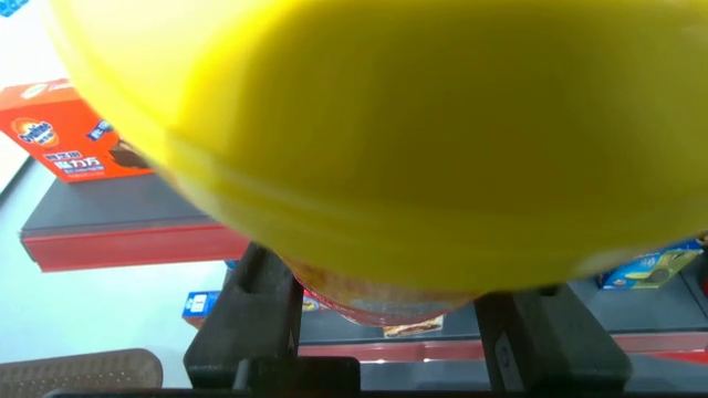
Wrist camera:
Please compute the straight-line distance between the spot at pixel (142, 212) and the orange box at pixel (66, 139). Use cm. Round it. 10 centimetres.
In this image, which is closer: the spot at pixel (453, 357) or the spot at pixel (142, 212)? The spot at pixel (142, 212).
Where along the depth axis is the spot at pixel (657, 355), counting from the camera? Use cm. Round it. 61 centimetres.
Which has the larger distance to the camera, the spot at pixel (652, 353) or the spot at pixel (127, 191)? The spot at pixel (652, 353).
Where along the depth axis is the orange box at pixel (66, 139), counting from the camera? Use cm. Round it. 35 centimetres.
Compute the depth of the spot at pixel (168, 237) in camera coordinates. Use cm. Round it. 34 centimetres.
